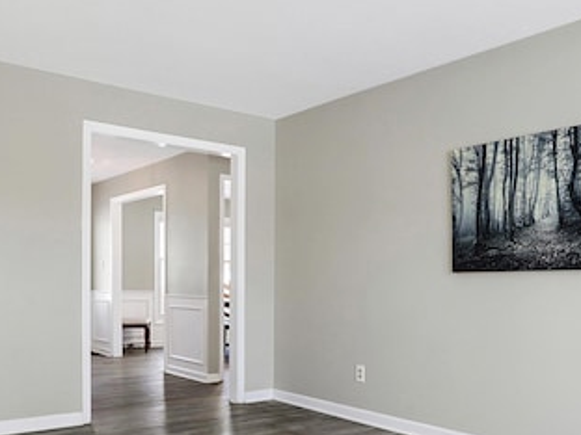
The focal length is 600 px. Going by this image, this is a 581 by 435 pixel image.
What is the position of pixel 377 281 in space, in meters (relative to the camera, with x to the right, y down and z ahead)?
(0.66, 0.50, 4.54)

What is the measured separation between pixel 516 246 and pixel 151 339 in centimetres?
736

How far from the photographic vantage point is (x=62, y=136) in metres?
4.54

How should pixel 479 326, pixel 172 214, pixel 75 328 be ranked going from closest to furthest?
pixel 479 326, pixel 75 328, pixel 172 214

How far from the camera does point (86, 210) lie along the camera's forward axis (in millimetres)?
4586

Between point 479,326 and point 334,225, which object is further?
point 334,225

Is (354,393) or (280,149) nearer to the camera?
(354,393)

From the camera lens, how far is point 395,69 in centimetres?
433

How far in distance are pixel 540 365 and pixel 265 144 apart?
318 centimetres

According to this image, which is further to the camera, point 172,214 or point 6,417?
point 172,214

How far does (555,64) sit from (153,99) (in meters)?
3.00

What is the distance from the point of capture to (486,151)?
3802mm

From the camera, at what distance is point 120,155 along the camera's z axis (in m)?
7.21

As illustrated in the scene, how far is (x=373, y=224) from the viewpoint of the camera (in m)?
4.62

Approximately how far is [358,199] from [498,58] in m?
1.47

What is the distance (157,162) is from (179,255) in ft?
4.36

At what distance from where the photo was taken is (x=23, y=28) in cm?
376

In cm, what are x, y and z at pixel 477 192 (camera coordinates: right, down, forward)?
(119, -15, 383)

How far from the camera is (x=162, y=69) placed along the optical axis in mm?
4423

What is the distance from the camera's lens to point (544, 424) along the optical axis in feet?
11.1

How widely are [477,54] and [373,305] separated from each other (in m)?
1.91

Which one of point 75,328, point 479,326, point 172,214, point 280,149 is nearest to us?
point 479,326

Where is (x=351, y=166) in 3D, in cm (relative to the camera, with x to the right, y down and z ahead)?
(49, -40, 485)
